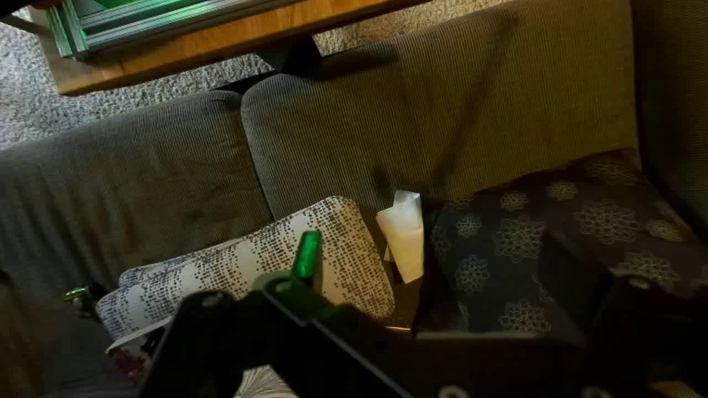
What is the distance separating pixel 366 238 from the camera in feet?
2.563

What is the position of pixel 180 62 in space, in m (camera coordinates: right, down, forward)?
(-0.259, -0.205, 0.595)

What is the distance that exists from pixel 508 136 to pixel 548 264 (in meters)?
0.743

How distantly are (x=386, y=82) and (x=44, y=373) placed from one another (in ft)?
3.442

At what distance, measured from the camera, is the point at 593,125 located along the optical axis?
2.732ft

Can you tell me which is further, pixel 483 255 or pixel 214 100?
pixel 214 100

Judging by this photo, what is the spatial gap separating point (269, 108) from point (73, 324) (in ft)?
2.256

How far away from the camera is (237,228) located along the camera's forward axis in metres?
0.927

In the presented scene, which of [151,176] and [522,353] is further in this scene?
[151,176]

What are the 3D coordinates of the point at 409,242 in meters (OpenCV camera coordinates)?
(0.114, 0.088, 0.884)

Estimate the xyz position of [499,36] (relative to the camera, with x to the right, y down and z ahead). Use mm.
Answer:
(279, -324, 793)

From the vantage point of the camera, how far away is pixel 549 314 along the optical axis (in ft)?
2.150

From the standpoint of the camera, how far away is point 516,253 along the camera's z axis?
2.396ft

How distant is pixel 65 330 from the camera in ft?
3.129

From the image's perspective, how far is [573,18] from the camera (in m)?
0.784

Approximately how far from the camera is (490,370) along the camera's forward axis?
0.087 metres

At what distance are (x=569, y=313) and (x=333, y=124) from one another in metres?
0.740

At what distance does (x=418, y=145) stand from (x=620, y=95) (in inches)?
16.27

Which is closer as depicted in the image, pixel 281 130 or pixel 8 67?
pixel 281 130

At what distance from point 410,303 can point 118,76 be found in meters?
0.704

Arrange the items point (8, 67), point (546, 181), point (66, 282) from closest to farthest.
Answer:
point (546, 181)
point (66, 282)
point (8, 67)

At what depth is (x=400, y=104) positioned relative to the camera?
827 millimetres

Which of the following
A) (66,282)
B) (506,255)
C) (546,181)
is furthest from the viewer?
(66,282)
